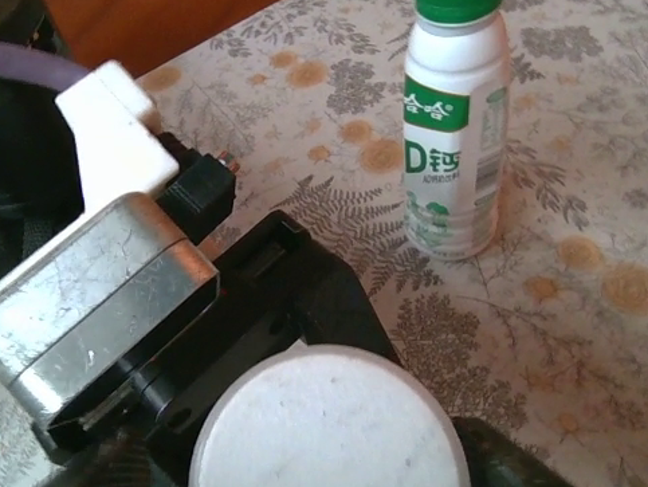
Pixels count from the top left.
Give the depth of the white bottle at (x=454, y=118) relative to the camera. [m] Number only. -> 0.281
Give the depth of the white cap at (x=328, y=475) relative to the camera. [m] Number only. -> 0.069
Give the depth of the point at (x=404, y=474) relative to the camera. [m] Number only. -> 0.070
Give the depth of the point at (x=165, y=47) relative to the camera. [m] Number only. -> 0.673
